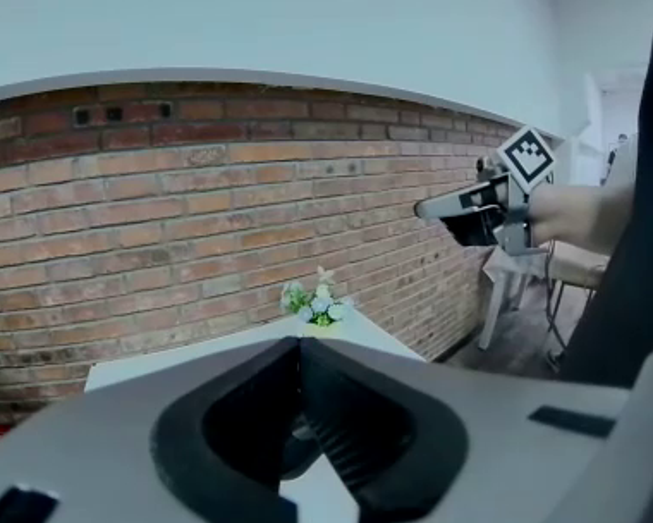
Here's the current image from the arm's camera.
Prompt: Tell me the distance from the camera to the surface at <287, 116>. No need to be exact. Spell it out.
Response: twenty-five inches

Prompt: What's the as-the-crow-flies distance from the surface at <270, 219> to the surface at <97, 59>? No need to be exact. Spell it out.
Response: twenty-two inches

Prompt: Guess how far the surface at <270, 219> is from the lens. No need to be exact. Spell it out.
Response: twenty-eight inches

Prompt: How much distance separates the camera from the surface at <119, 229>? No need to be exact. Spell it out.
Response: twenty inches

